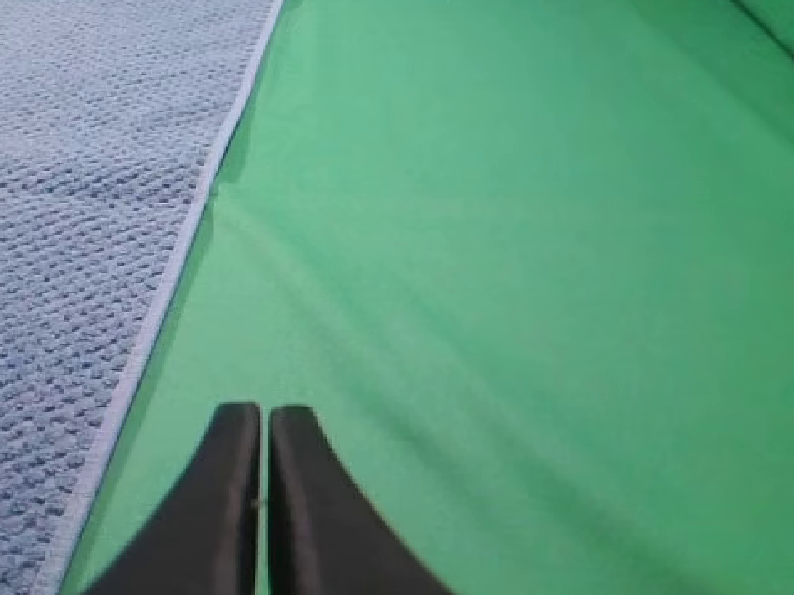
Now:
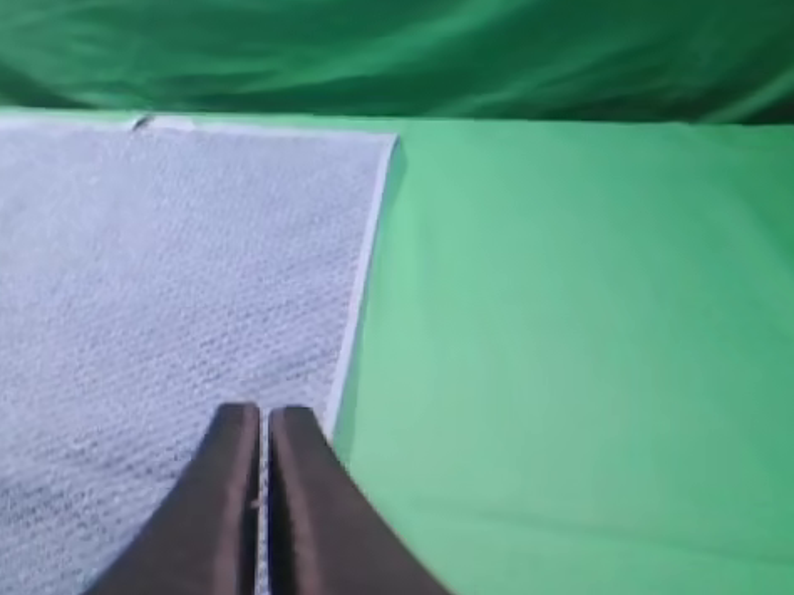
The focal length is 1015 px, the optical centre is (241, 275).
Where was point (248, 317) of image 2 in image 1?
[140, 86]
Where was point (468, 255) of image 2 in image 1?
[370, 43]
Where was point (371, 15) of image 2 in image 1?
out of view
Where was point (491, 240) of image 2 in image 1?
[394, 32]
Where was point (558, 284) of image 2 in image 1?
[460, 62]
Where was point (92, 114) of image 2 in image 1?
out of view
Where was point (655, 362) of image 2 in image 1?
[555, 115]
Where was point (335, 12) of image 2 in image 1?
out of view
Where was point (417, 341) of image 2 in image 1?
[316, 102]
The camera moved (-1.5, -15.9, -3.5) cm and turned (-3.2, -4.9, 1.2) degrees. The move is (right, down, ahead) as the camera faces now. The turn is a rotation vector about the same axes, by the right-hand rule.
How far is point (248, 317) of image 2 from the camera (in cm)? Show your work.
In image 1: (140, 86)
Lens distortion: small
Without the rotation = (140, 86) rotated by (3.2, 4.9, -1.2) degrees = (222, 29)
Shift in y = 29 - 317 = -288 px
Pixels from centre = 29 - 275 = -246 px
Depth = (focal length * move down - pixels from centre * move ahead) / shift = (1015 * (-15.9) - (-246) * (-3.5)) / (-288) = (-16138.5 - 861) / (-288) = -16999.5 / (-288) = 59.0 cm
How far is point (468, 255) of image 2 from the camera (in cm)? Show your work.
In image 1: (370, 43)
Lens distortion: small
Without the rotation = (370, 43) rotated by (3.2, 4.9, -1.2) degrees = (456, -25)
Shift in y = -25 - 255 = -280 px
Pixels from centre = -25 - 275 = -300 px
Depth = (focal length * move down - pixels from centre * move ahead) / shift = (1015 * (-15.9) - (-300) * (-3.5)) / (-280) = (-16138.5 - 1050) / (-280) = -17188.5 / (-280) = 61.4 cm
